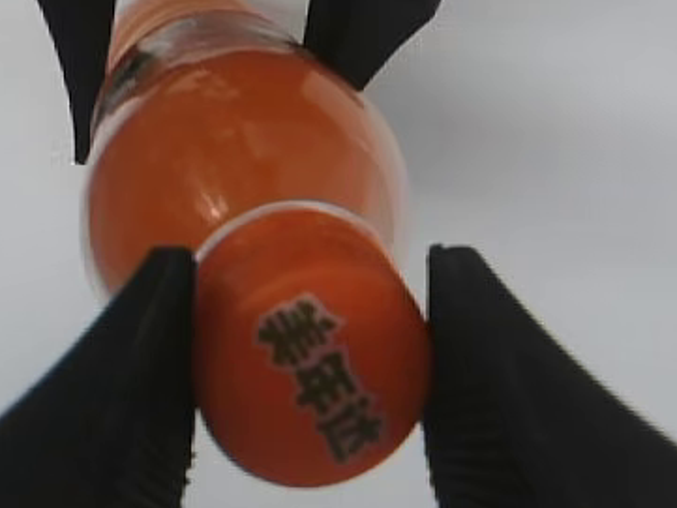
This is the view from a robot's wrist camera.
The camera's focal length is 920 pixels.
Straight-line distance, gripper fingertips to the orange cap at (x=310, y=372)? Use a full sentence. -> The orange cap at (x=310, y=372) is located 1.2 centimetres from the end effector's fingertips.
